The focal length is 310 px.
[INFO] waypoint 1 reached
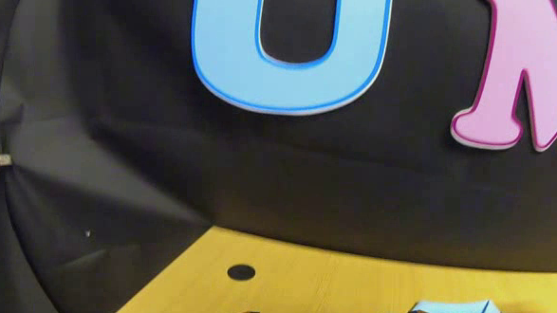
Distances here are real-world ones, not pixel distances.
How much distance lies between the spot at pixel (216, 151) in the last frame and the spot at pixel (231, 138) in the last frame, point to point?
approx. 4.2cm

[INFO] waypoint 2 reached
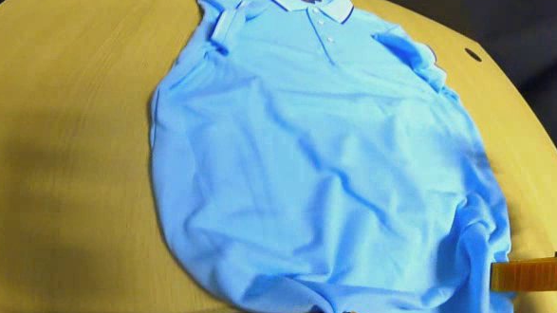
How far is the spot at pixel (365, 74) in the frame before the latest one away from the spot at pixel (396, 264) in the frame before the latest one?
approx. 41.4cm

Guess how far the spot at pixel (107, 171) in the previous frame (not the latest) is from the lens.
approx. 57.7cm

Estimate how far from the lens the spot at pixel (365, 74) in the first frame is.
approx. 36.9cm

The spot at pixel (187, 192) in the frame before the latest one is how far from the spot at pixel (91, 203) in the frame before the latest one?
approx. 23.9cm

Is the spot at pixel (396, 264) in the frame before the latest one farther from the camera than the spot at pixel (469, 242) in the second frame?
yes

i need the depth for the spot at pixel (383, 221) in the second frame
approx. 20.2cm

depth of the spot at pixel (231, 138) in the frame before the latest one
approx. 47.9cm

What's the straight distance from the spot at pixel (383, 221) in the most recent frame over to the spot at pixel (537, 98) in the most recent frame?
approx. 84.5cm

